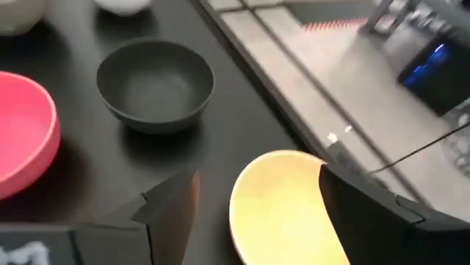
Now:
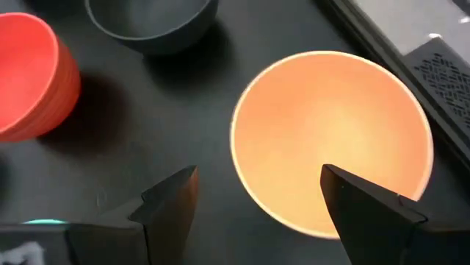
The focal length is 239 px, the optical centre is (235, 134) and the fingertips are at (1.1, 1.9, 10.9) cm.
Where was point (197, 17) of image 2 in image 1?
[190, 116]
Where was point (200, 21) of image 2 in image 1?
[190, 119]
